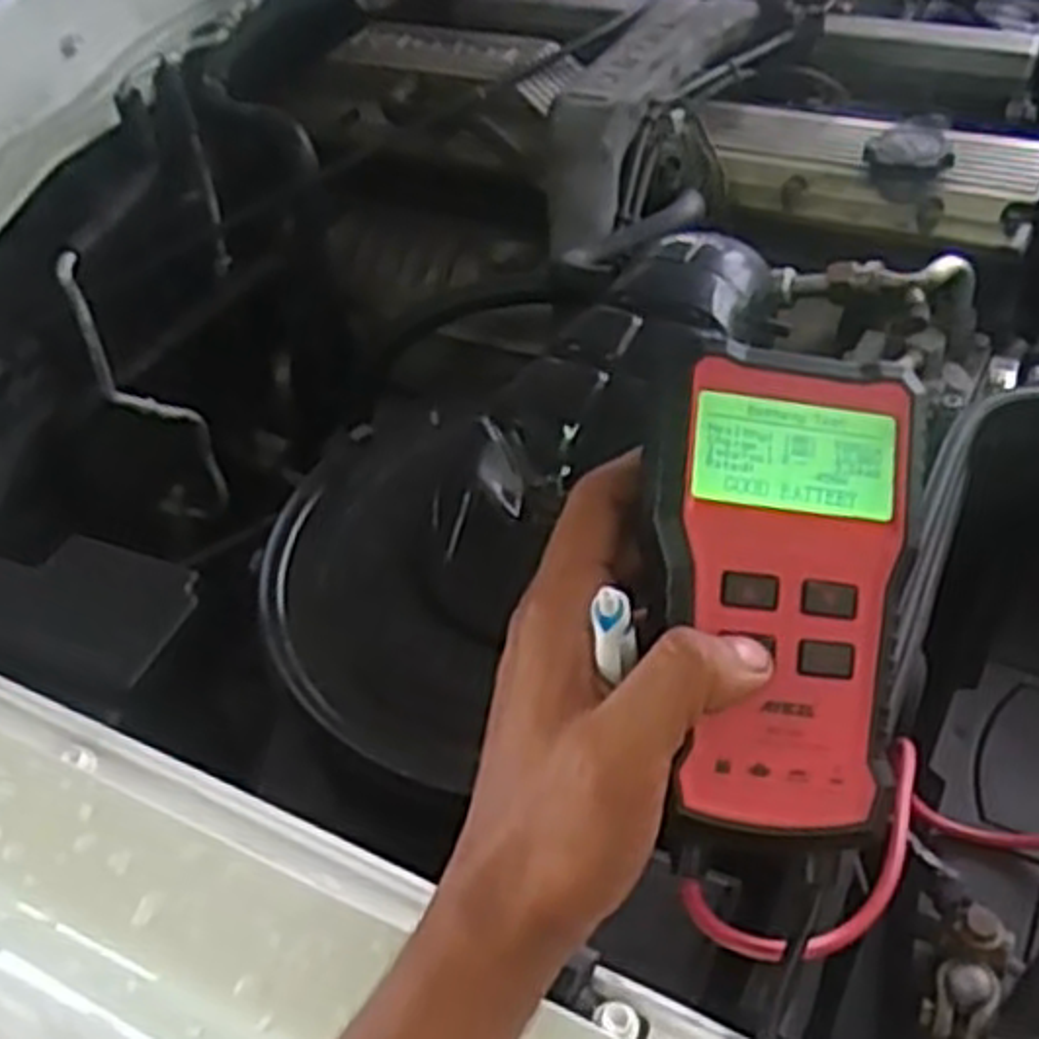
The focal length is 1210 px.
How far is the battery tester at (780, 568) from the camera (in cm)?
36.6
